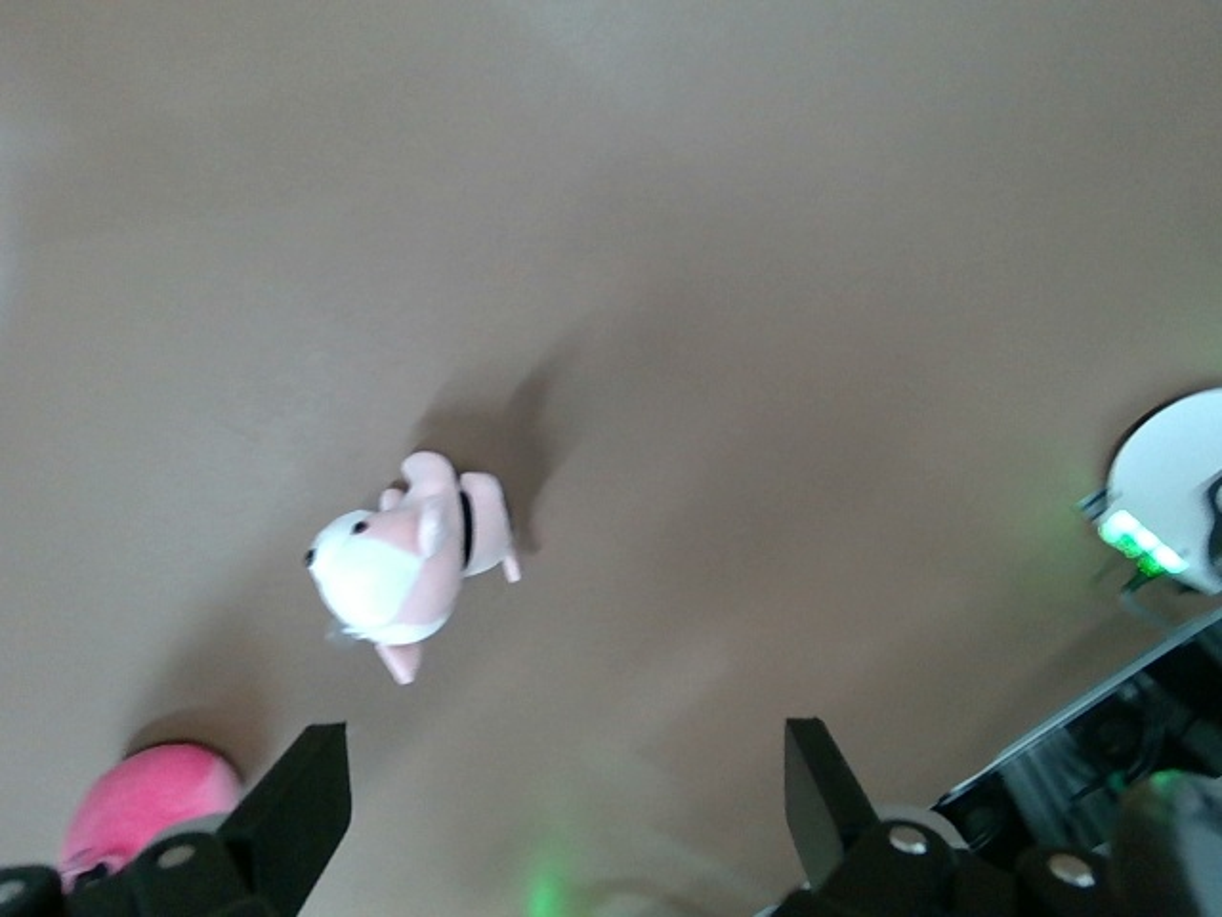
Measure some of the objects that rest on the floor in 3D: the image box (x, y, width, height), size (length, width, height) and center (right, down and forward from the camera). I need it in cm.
1. pink plush toy: [306, 451, 213, 233]; [14.0, 10.6, 16.5]; [-14.8, 7.6, 60.9] cm

